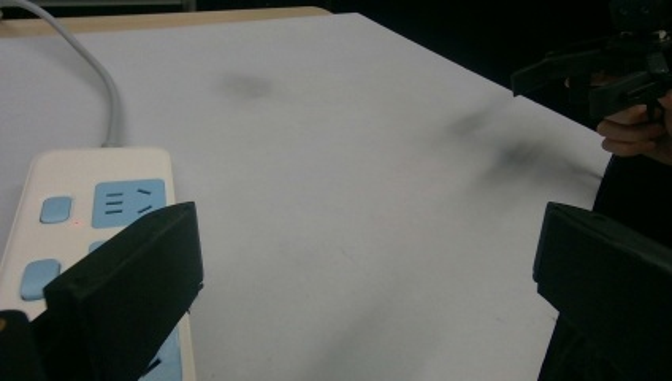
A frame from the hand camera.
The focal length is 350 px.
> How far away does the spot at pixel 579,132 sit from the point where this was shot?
48.8cm
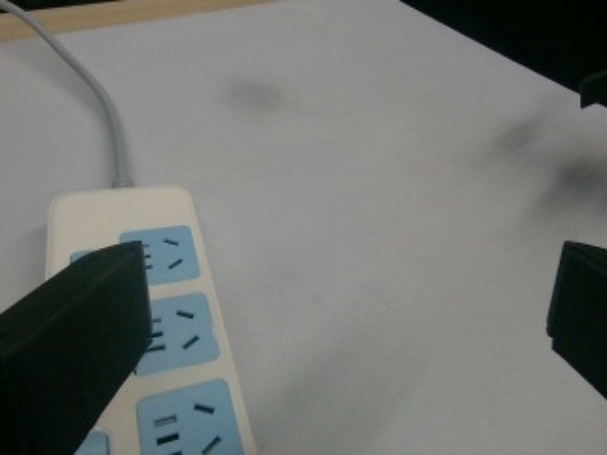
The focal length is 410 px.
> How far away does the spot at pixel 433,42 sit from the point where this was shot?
52.9cm
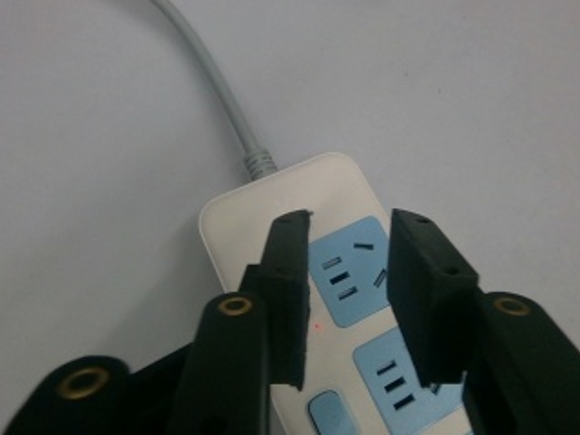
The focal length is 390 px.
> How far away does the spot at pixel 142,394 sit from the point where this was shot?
6.3cm
